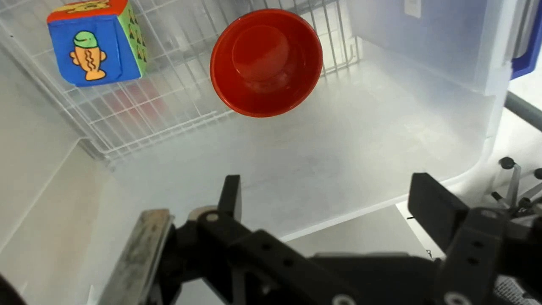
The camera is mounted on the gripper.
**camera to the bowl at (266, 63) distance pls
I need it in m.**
0.472 meters

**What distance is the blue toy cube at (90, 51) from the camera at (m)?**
0.343 meters

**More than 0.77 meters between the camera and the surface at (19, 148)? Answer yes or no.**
no

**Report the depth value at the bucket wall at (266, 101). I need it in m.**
0.478 meters

